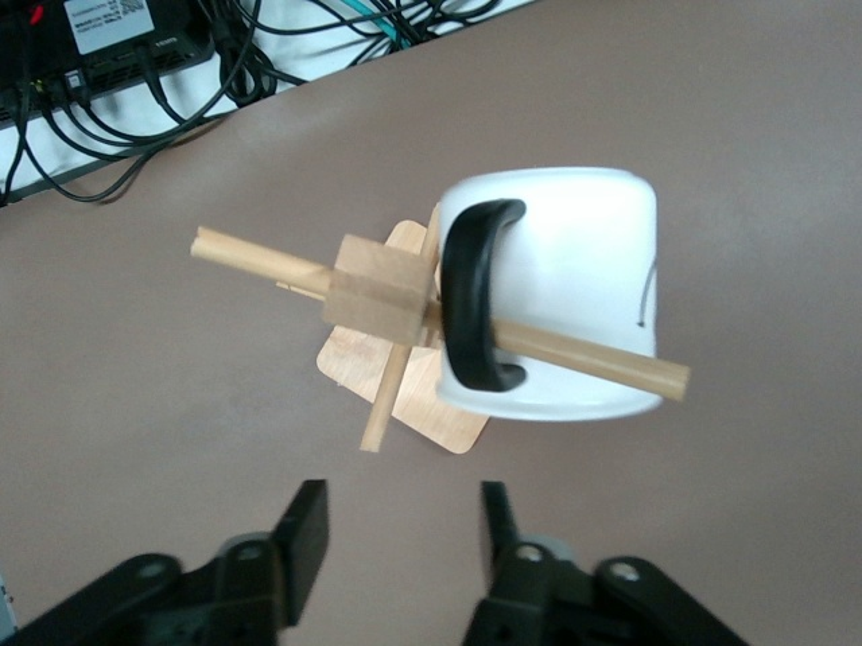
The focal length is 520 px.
<question>left or right to line up w/ the cup seen at (552, 288)?</question>
<answer>Right.</answer>
<question>Which one, up or down in the camera frame, makes the tool point straight at the cup seen at (552, 288)?</question>
<answer>Up.</answer>
<question>What is the full left/right, up/down, forward/back move of the jaws toward the wooden rack seen at (385, 303)?</question>
<answer>Left: 0.3 cm; up: 7.1 cm; back: 1.6 cm.</answer>
<question>How far must I push the gripper forward so the fingertips line up with the cup seen at (552, 288)?</question>
<answer>1.9 cm.</answer>
